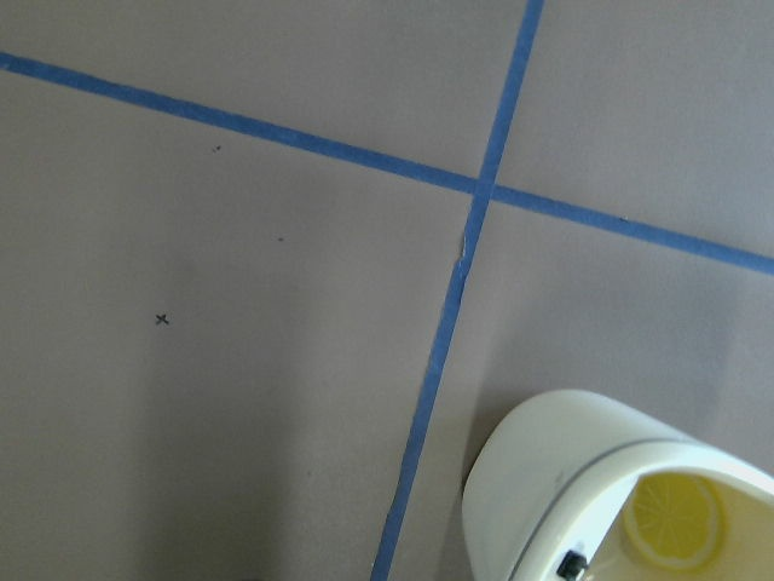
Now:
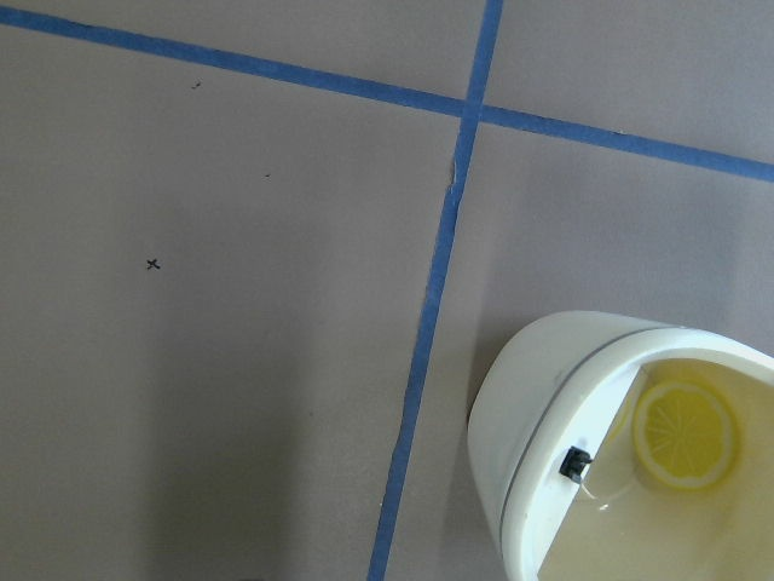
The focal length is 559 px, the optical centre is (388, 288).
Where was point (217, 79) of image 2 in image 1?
[238, 143]
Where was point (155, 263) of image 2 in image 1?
[164, 318]
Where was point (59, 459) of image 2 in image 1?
[56, 506]
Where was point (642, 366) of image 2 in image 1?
[641, 477]
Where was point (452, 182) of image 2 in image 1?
[461, 256]
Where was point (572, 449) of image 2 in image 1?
[570, 553]
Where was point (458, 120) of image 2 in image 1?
[470, 197]
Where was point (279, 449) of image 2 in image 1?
[276, 507]
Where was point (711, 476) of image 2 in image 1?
[696, 560]
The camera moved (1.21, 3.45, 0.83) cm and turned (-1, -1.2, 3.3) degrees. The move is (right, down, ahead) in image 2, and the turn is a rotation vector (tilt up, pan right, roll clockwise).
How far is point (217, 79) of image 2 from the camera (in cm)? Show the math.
Match in image 1: (238, 143)
Lens distortion: small
With the camera's turn undone = (238, 143) rotated by (1, 1.2, -3.3) degrees = (241, 142)
Parallax in y = 142 - 79 = 63 px
Pixels from centre = 142 - 288 = -146 px
Depth = (focal length · move down - pixels from centre · move ahead) / parallax = (559 · 3.45 - (-146) · 0.83) / 63 = (1928.55 - (-121.18)) / 63 = 2049.73 / 63 = 32.5 cm
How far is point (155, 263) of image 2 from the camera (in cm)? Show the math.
Match in image 1: (164, 318)
Lens distortion: small
With the camera's turn undone = (164, 318) rotated by (1, 1.2, -3.3) degrees = (179, 320)
Parallax in y = 320 - 263 = 57 px
Pixels from centre = 320 - 288 = 32 px
Depth = (focal length · move down - pixels from centre · move ahead) / parallax = (559 · 3.45 - 32 · 0.83) / 57 = (1928.55 - 26.56) / 57 = 1901.99 / 57 = 33.4 cm
